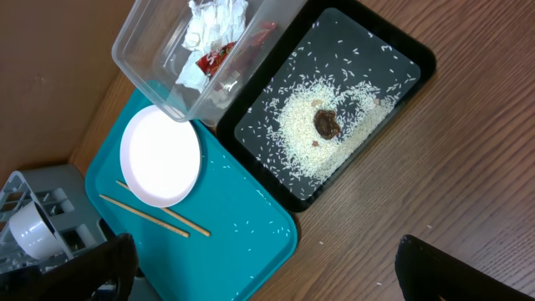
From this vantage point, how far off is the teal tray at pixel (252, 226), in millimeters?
roughly 449 millimeters
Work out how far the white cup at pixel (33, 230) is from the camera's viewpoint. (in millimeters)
roughly 482 millimeters
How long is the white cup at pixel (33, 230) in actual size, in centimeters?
roughly 9.8 centimeters
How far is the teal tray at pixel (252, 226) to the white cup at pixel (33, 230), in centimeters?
roughly 39.5 centimeters
